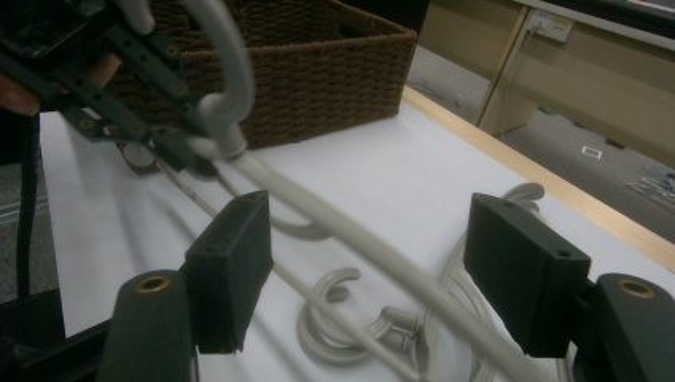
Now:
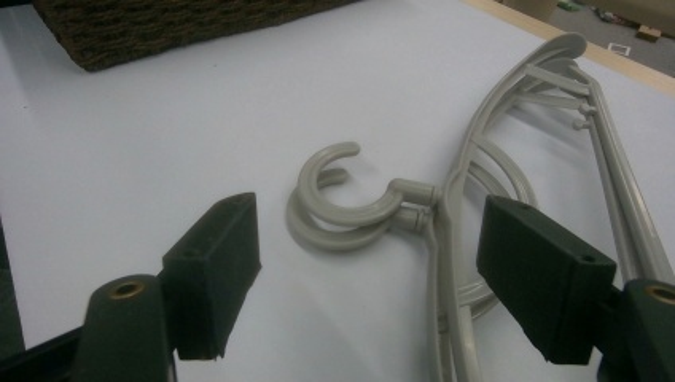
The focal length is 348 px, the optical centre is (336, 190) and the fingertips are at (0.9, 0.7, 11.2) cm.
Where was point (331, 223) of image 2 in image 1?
[335, 341]
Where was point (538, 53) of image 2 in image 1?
[510, 194]
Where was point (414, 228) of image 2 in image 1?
[400, 348]
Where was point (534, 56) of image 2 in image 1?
[507, 196]
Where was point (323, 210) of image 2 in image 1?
[330, 329]
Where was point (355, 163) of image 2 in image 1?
[357, 285]
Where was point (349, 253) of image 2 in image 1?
[348, 367]
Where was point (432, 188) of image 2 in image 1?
[415, 317]
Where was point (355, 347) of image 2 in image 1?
out of view
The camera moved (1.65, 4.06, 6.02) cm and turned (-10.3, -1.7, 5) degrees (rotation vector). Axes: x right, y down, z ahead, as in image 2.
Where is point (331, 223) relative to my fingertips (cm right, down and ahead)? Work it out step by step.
In image 1: (335, 341)
Lens distortion: small
Without the rotation = (335, 341) rotated by (10.3, 1.7, -5) degrees = (355, 271)
Shift in y = 271 - 223 = 48 px
Pixels from centre = 271 - 190 = 81 px
Depth = (focal length * move down - pixels from centre * move ahead) / shift = (348 * 4.06 - 81 * 6.02) / 48 = (1412.88 - 487.62) / 48 = 925.26 / 48 = 19.3 cm
Right of the camera = (x - centre x) * depth / focal length = (331 - 336) * 19.3 / 348 = -0.3 cm
Down from the camera = (y - centre y) * depth / focal length = (223 - 190) * 19.3 / 348 = 1.8 cm
Offset = (right, down, depth) - fingertips = (-0.3, 1.8, 19.3) - (0.9, 0.7, 11.2) = (-1.2, 1.1, 8.1) cm
If I closed now, would that point be between the fingertips? no
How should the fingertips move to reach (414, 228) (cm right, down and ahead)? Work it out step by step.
In image 1: (400, 348)
Lens distortion: small
Without the rotation = (400, 348) rotated by (10.3, 1.7, -5) degrees = (417, 272)
Shift in y = 272 - 228 = 44 px
Pixels from centre = 272 - 190 = 82 px
Depth = (focal length * move down - pixels from centre * move ahead) / shift = (348 * 4.06 - 82 * 6.02) / 44 = (1412.88 - 493.64) / 44 = 919.24 / 44 = 20.9 cm
Right of the camera = (x - centre x) * depth / focal length = (414 - 336) * 20.9 / 348 = 4.7 cm
Down from the camera = (y - centre y) * depth / focal length = (228 - 190) * 20.9 / 348 = 2.3 cm
Offset = (right, down, depth) - fingertips = (4.7, 2.3, 20.9) - (0.9, 0.7, 11.2) = (3.8, 1.6, 9.7) cm
If I closed now, would that point be between the fingertips? no
